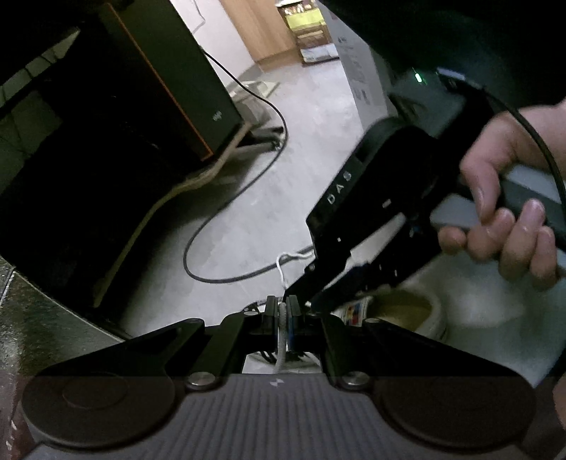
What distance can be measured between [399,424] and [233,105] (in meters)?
0.726

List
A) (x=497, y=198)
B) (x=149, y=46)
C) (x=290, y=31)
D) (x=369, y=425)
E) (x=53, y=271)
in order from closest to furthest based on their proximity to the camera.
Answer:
(x=369, y=425)
(x=497, y=198)
(x=149, y=46)
(x=53, y=271)
(x=290, y=31)

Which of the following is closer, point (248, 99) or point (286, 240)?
point (286, 240)

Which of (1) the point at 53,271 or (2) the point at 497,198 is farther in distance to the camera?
(1) the point at 53,271

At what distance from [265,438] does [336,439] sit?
1.4 cm

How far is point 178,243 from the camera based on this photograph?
0.658 meters

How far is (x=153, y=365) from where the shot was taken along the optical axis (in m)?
0.061

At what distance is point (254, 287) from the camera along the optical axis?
47.1 cm

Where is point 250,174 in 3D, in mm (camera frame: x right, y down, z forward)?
(-81, -173, 715)

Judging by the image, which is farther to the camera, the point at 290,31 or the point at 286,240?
the point at 290,31

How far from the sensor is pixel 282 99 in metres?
1.017

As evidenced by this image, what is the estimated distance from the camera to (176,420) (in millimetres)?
43

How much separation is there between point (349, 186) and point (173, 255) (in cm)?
59.0

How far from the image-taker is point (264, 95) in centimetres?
110.7

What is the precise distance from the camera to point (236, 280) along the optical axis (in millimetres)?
497

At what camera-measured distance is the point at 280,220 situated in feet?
1.811

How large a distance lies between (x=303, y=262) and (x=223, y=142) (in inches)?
14.24

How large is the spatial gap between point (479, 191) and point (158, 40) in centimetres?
60.0

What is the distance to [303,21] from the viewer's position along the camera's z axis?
1007 mm

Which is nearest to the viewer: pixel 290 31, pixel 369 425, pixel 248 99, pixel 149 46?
pixel 369 425

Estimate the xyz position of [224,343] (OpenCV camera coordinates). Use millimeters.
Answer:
(-17, 33, 78)

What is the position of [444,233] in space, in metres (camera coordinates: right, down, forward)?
(0.096, -0.002, 0.133)

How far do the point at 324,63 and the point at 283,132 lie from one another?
2.716 ft
